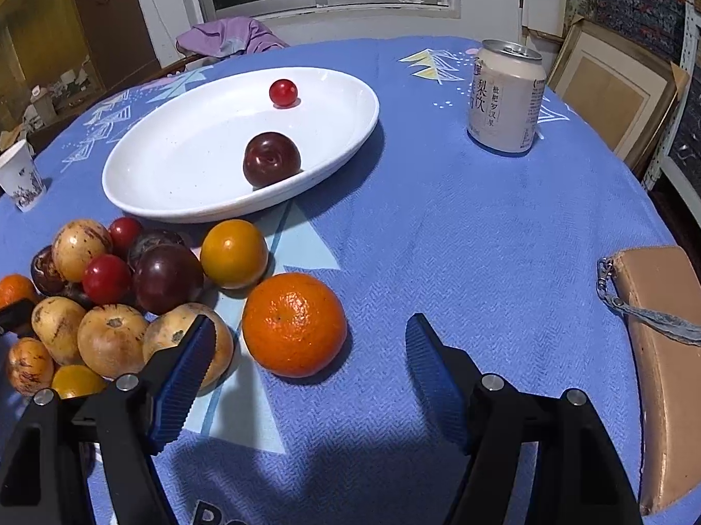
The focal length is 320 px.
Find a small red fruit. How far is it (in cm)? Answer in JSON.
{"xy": [108, 276], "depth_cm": 15.0}
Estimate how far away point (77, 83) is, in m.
1.18
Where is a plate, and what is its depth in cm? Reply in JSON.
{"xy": [176, 167], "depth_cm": 27.2}
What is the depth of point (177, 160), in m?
0.28
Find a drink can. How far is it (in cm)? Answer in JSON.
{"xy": [509, 74], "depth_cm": 18.3}
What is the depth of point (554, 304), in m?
0.14
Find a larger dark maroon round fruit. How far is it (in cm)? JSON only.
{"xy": [271, 155], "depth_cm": 19.7}
